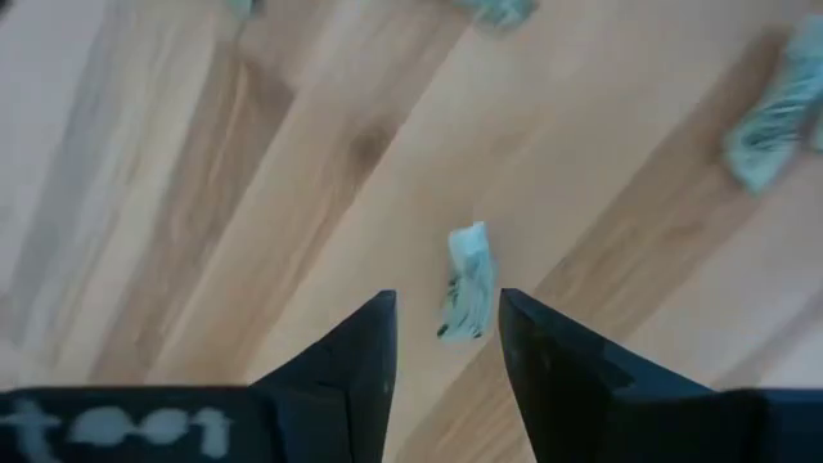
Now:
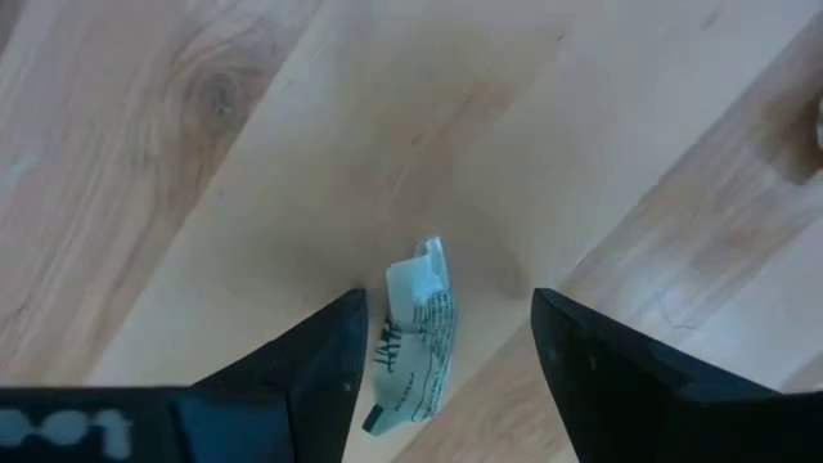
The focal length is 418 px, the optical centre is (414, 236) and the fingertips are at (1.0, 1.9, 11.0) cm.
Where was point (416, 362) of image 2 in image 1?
[469, 295]
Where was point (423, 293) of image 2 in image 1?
[473, 253]
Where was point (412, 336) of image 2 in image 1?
[467, 279]
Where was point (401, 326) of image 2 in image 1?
[461, 273]
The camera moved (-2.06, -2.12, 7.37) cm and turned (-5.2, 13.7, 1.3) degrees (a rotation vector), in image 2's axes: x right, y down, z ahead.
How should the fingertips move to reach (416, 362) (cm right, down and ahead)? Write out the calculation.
Match in image 1: (469, 295)
Lens distortion: small
Corrected for the turn = (469, 295) rotated by (5.2, -13.7, -1.3) degrees = (369, 256)
Parallax in y = 256 - 362 = -106 px
Pixels from centre = 256 - 236 = 20 px
Depth = (focal length * move down - pixels from centre * move ahead) / parallax = (418 * (-2.12) - 20 * 7.37) / (-106) = (-886.16 - 147.4) / (-106) = -1033.56 / (-106) = 9.8 cm
Right of the camera = (x - centre x) * depth / focal length = (416 - 414) * 9.8 / 418 = 0.0 cm
Down from the camera = (y - centre y) * depth / focal length = (362 - 236) * 9.8 / 418 = 3.0 cm
Offset = (right, down, depth) - fingertips = (0.0, 3.0, 9.8) - (1.0, 1.9, 11.0) = (-1.0, 1.1, -1.2) cm
Between the fingers? yes
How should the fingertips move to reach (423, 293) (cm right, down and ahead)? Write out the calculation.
Match in image 1: (473, 253)
Lens distortion: small
Corrected for the turn = (473, 253) rotated by (5.2, -13.7, -1.3) degrees = (372, 215)
Parallax in y = 215 - 293 = -78 px
Pixels from centre = 215 - 236 = -21 px
Depth = (focal length * move down - pixels from centre * move ahead) / parallax = (418 * (-2.12) - (-21) * 7.37) / (-78) = (-886.16 - (-154.77)) / (-78) = -731.39 / (-78) = 9.4 cm
Right of the camera = (x - centre x) * depth / focal length = (423 - 414) * 9.4 / 418 = 0.2 cm
Down from the camera = (y - centre y) * depth / focal length = (293 - 236) * 9.4 / 418 = 1.3 cm
Offset = (right, down, depth) - fingertips = (0.2, 1.3, 9.4) - (1.0, 1.9, 11.0) = (-0.8, -0.6, -1.6) cm
Between the fingers? maybe
